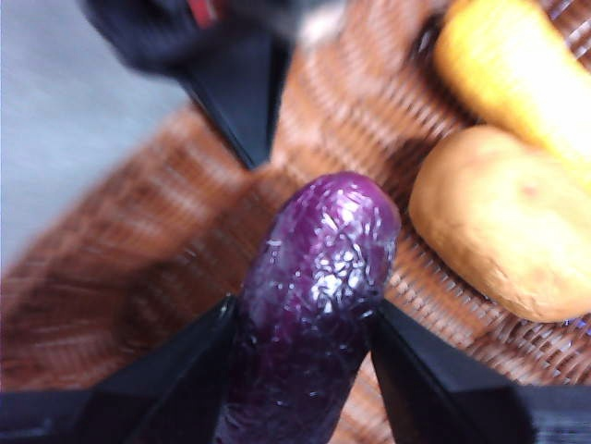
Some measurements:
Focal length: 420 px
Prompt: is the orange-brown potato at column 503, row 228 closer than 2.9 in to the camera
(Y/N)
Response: N

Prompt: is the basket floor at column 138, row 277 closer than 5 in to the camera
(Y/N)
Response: N

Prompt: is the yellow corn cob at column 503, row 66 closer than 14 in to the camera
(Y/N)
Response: Y

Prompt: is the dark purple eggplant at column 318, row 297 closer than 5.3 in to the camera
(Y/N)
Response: Y

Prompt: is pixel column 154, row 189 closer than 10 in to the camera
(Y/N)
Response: Y

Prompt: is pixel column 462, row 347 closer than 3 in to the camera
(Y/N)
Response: N

